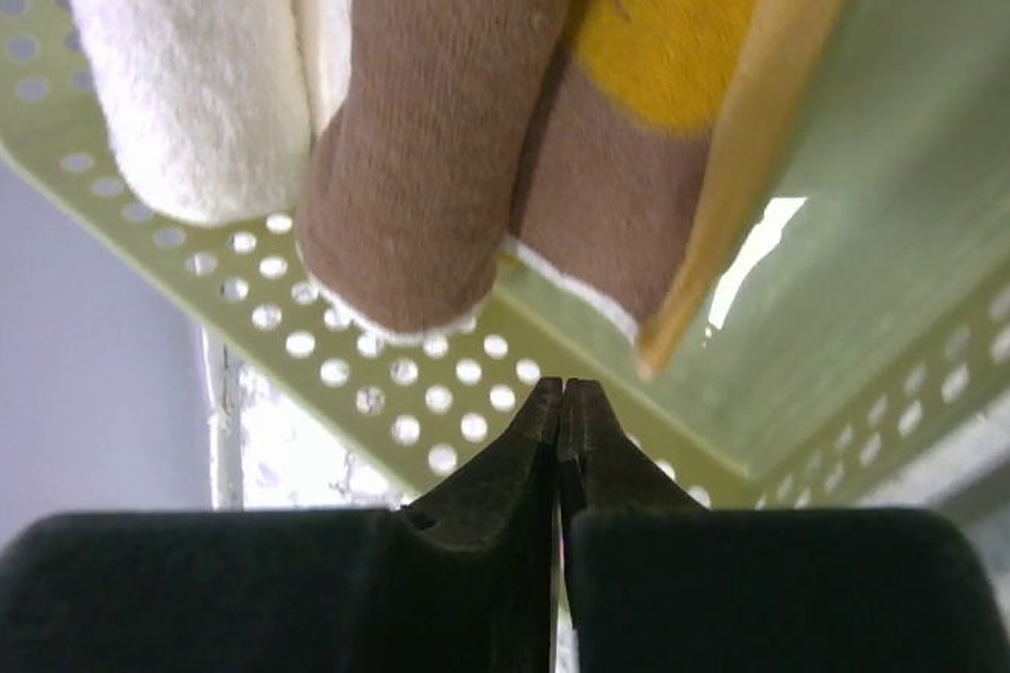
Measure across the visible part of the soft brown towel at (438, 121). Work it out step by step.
Physical size: about 4.2 cm
Opposite edges: (347, 95), (521, 146)
Apparent size = sqrt((521 - 347)^2 + (146 - 95)^2) = 181 px
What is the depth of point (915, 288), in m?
0.180
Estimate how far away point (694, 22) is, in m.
0.146
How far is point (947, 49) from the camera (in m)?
0.148
